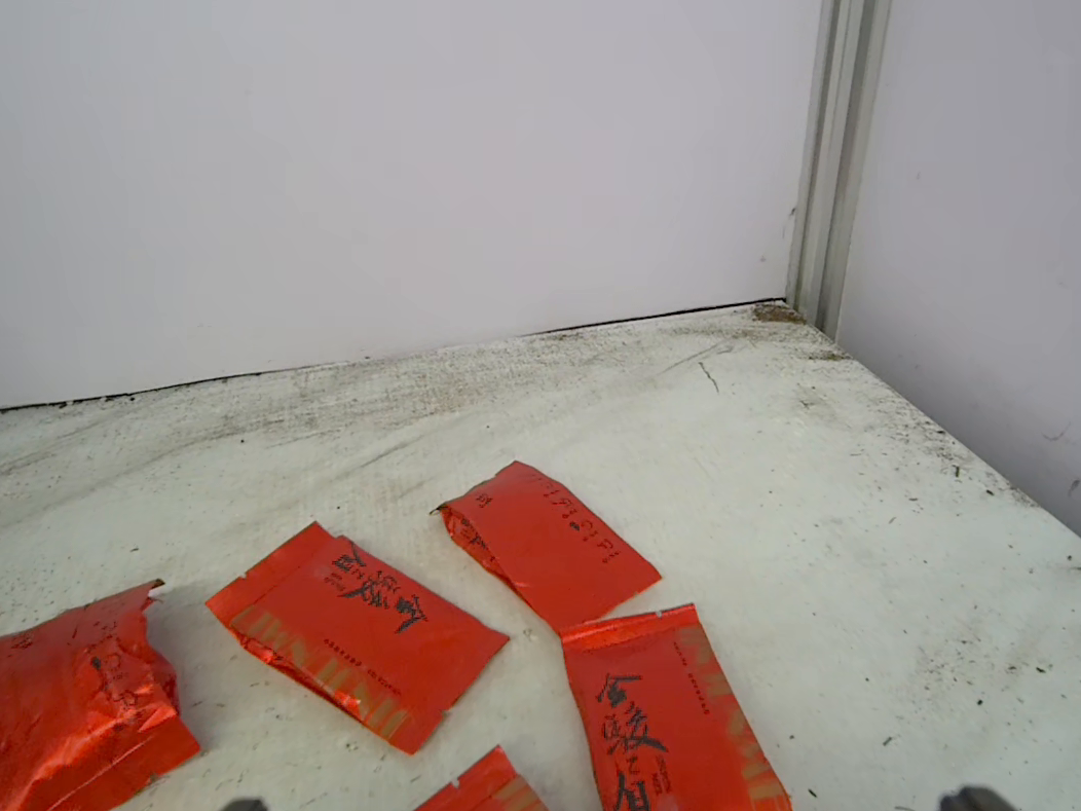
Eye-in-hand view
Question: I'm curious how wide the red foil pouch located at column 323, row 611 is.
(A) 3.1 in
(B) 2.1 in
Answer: B

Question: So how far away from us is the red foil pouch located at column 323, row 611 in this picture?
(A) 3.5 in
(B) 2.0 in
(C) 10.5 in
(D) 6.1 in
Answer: C

